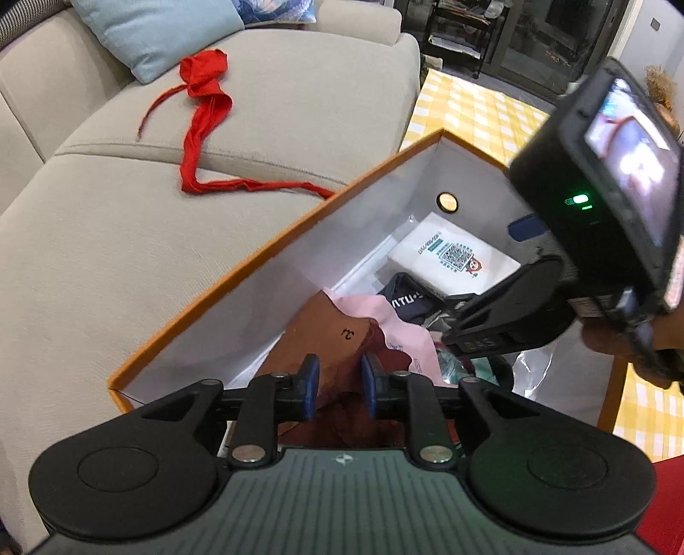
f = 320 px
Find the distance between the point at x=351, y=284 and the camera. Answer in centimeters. About 28.3 centimeters
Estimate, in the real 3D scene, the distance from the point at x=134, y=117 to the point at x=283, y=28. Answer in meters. About 0.638 meters
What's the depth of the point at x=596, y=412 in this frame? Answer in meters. About 0.143 meters
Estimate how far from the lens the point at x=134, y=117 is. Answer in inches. About 15.4 inches
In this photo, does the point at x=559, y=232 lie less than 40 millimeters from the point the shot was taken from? No
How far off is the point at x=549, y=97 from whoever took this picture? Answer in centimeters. About 187.1 centimeters
